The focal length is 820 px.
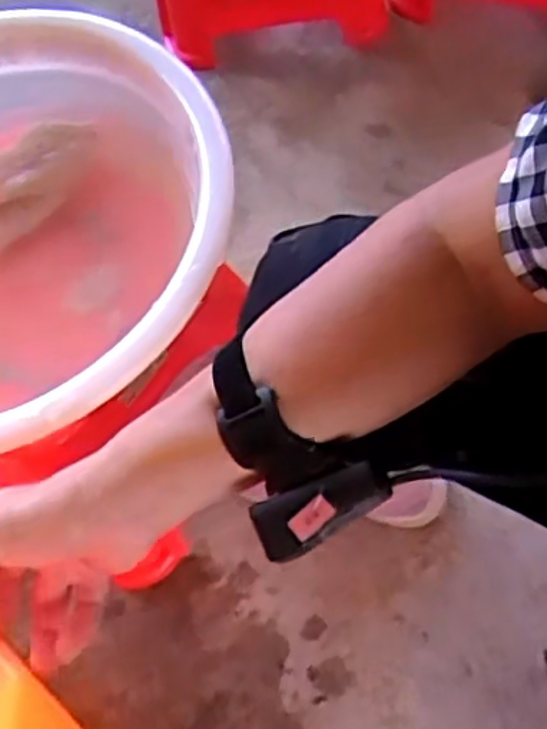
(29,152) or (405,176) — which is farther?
(405,176)

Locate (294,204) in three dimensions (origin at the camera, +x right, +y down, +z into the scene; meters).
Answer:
(0.029, -0.228, 1.148)

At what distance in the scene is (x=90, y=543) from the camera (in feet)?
1.50

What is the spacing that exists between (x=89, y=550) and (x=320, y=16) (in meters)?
1.03

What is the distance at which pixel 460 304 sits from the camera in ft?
1.31

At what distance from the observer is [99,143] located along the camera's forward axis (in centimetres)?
73.3

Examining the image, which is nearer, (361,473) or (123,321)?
(361,473)

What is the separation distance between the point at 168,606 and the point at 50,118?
20.03 inches

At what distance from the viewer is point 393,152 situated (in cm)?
115.6

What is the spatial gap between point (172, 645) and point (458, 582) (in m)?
0.31

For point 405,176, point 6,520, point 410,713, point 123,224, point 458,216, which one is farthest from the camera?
point 405,176

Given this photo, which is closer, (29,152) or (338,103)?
(29,152)

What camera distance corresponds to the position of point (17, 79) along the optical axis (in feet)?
2.41

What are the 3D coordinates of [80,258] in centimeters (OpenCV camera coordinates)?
(-17.0, -9.5, 73.1)

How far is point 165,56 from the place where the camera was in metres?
0.65

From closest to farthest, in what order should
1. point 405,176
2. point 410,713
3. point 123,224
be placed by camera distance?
point 123,224 → point 410,713 → point 405,176

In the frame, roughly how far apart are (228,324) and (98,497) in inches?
15.43

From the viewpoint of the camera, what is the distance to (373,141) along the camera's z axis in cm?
116.8

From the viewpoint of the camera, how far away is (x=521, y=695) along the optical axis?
85.7cm

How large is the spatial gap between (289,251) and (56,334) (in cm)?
29.4

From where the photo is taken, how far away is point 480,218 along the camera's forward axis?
0.40m

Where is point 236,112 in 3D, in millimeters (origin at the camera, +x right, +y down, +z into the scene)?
(-55, -375, 1192)

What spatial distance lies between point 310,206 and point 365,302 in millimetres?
761
